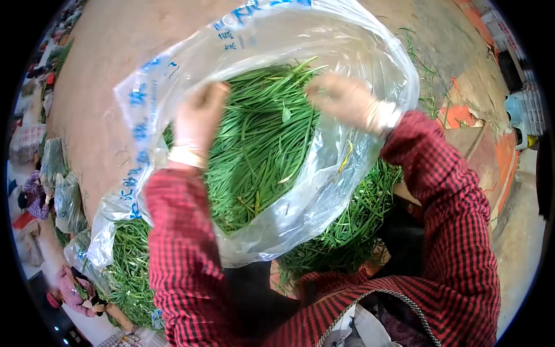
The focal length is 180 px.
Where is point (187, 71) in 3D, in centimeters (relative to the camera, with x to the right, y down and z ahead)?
(-20.1, -22.7, 29.9)

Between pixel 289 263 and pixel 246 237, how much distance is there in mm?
328

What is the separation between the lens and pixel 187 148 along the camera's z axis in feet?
0.678

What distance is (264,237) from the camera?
0.392 m

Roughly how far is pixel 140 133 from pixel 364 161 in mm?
402

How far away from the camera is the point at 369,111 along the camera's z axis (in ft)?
0.750

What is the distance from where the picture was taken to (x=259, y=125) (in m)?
0.413

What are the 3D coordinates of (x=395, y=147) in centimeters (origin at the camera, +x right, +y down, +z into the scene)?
(16.1, -4.0, 20.7)

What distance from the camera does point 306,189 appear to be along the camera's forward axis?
0.366 m

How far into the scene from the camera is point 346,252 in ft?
1.658

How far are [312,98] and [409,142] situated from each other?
172mm

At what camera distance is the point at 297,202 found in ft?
1.225

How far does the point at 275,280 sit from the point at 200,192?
2.058 feet

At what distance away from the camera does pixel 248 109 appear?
39.6 cm

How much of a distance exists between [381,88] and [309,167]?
0.227 meters

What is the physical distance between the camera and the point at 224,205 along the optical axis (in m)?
0.430

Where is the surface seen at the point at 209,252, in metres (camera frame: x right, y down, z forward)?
(-0.095, 0.105, 0.212)

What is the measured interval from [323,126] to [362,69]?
0.161 meters
